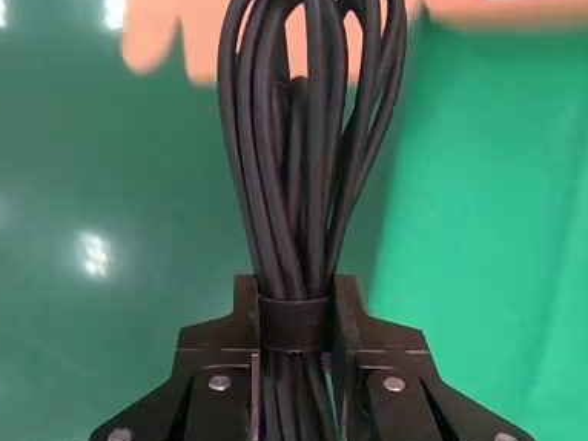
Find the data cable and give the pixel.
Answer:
(306, 109)

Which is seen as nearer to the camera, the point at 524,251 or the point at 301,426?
the point at 301,426

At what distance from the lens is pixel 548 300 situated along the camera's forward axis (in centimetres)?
37.2

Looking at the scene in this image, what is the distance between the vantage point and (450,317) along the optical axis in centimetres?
40.4

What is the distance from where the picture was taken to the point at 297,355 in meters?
0.15

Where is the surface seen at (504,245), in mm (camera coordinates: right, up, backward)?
(118, -15, -384)

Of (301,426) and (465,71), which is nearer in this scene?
(301,426)

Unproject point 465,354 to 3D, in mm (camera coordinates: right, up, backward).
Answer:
(103, -81, -401)

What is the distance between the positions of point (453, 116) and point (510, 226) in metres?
0.07

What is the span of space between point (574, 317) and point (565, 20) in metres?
0.15

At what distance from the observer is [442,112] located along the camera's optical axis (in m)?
0.40

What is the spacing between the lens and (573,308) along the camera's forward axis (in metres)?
0.36

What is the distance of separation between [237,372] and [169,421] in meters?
0.02

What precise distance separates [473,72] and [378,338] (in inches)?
11.02

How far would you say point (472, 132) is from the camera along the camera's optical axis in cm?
38.9

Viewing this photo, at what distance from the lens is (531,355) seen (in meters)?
0.38

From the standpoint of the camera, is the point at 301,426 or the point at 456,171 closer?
the point at 301,426

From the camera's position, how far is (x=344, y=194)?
157mm
